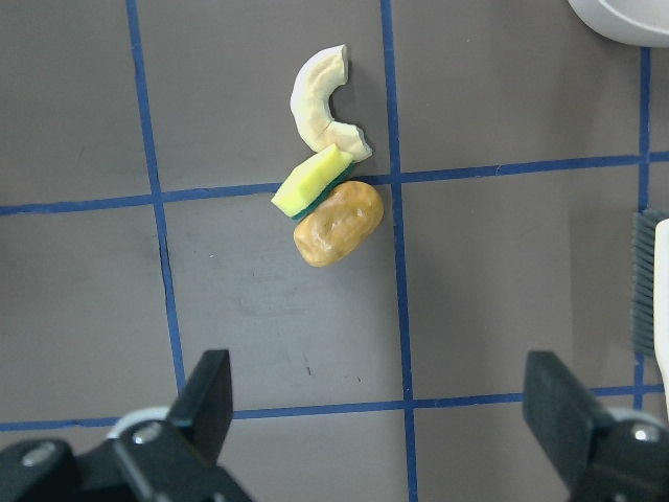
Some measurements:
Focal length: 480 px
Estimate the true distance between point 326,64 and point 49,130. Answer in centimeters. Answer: Approx. 28.2 cm.
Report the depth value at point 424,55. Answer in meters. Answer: Approx. 0.458 m.
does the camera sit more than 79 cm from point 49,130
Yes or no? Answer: No.
